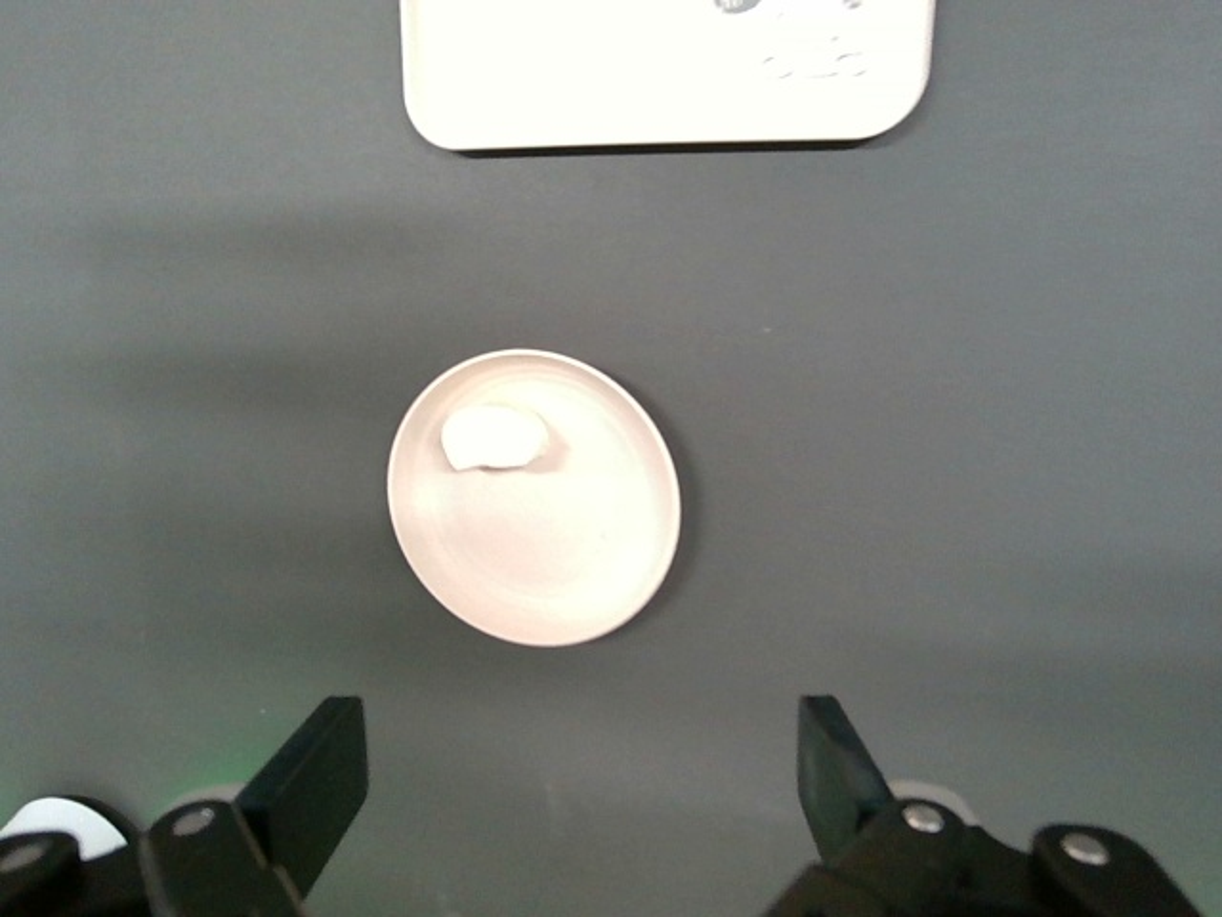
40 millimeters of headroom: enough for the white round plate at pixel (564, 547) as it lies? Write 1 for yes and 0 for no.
1
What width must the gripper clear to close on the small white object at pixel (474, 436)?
Approx. 38 millimeters
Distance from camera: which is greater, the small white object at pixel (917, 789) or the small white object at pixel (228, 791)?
The small white object at pixel (228, 791)
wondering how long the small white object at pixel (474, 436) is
Approx. 66 millimeters
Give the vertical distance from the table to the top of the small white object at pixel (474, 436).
Approx. 41 millimeters
